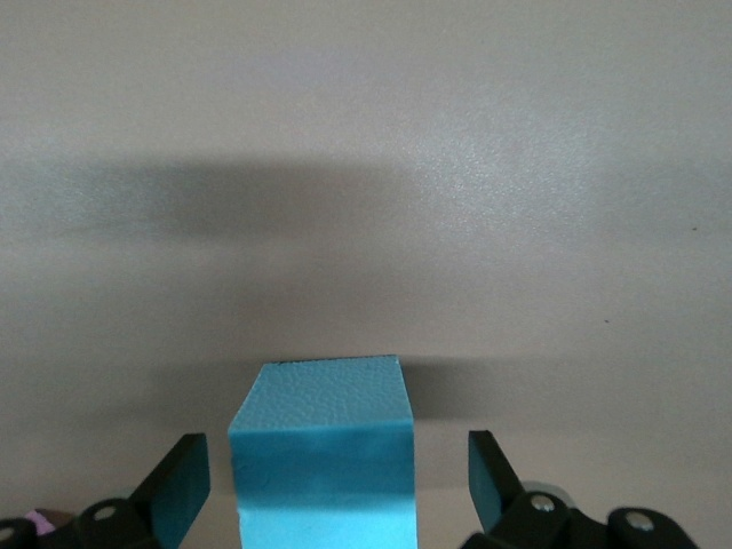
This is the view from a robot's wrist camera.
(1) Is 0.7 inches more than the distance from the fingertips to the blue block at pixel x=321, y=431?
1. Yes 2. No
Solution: 2
